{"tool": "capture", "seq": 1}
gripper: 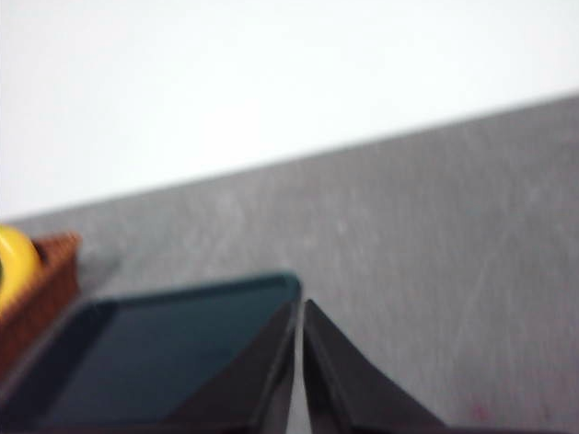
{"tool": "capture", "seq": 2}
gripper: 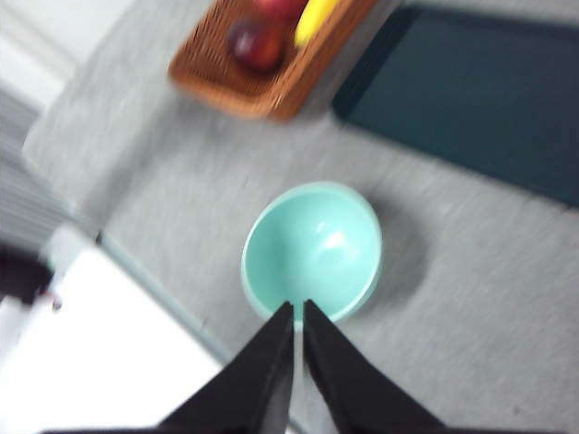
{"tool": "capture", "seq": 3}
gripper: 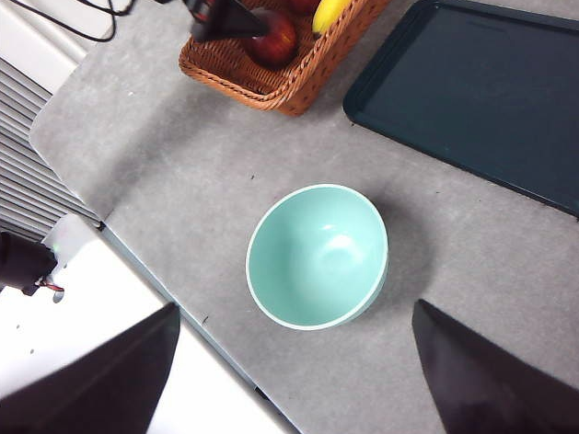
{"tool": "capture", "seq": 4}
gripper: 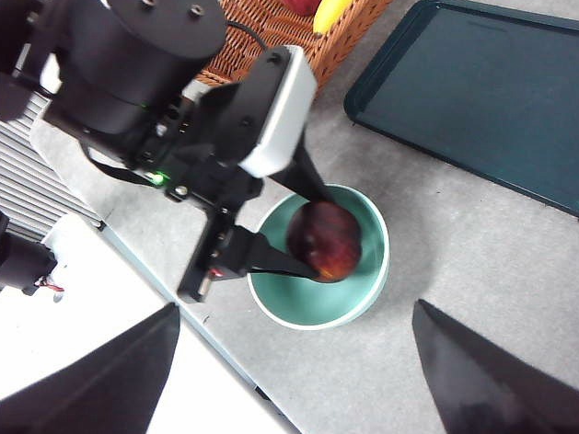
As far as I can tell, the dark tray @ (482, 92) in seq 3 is 370 mm from the camera.
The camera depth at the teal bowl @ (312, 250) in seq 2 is 387 mm.
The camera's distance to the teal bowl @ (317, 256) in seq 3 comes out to 382 mm.
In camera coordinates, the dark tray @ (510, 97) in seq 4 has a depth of 356 mm.
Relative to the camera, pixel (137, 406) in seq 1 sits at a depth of 333 mm.
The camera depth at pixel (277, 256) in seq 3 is 371 mm.
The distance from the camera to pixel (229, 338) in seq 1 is 372 mm.
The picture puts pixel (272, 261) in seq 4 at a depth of 268 mm.
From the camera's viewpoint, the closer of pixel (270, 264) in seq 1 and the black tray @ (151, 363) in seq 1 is the black tray @ (151, 363) in seq 1.
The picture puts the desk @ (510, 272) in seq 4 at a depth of 306 mm.
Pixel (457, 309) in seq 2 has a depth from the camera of 314 mm.
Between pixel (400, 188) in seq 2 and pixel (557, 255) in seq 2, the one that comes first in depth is pixel (557, 255) in seq 2.
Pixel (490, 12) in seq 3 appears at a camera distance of 396 mm.
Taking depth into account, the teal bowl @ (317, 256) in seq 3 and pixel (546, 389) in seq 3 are 308 mm apart.
